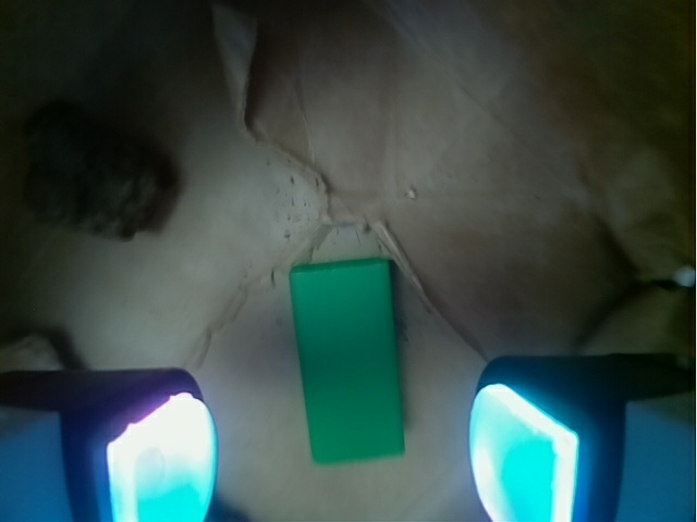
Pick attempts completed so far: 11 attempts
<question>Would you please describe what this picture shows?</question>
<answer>A green rectangular block lies on a creased, dimly lit surface between two brightly glowing gripper fingers, with a dark, lumpy object off to the upper left.</answer>
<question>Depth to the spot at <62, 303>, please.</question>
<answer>11.6 centimeters.</answer>
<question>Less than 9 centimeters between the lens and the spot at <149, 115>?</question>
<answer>No.</answer>
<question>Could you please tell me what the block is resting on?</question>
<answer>A creased, pale brownish surface.</answer>
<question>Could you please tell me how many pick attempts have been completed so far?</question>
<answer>11 attempts have been completed so far.</answer>
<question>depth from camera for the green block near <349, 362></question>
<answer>10.5 centimeters.</answer>
